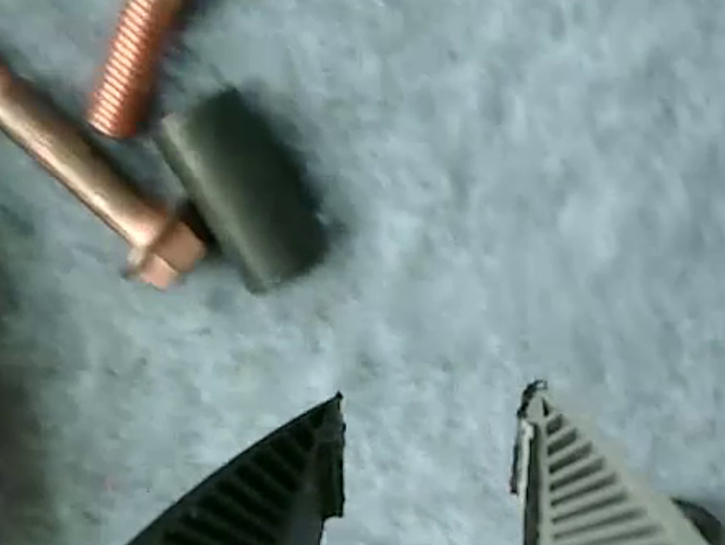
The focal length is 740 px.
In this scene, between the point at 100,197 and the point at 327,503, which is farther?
the point at 100,197

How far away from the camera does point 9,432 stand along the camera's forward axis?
6.81 inches

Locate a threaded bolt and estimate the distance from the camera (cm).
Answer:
(143,30), 13.1 cm

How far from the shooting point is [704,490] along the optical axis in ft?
0.54

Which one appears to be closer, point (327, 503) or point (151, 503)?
point (327, 503)

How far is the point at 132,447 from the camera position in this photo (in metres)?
0.17

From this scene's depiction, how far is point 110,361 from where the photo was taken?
0.16 meters

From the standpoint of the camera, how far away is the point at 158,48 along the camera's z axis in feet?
0.44

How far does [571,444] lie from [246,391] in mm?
79

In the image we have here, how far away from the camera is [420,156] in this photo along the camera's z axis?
0.14 metres

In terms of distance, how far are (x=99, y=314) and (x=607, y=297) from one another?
107 mm

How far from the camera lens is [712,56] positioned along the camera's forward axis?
0.434ft

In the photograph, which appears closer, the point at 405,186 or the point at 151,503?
the point at 405,186

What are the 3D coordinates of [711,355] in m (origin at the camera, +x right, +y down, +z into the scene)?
(0.073, 0.017, 0.153)

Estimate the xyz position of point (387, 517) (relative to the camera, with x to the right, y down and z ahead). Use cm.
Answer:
(0.6, 5.8, 17.4)

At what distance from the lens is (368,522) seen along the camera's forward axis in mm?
175

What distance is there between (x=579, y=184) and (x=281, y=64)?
60 mm

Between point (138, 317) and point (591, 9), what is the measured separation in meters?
0.11

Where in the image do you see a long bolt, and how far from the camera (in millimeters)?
[17, 112], 137 millimeters
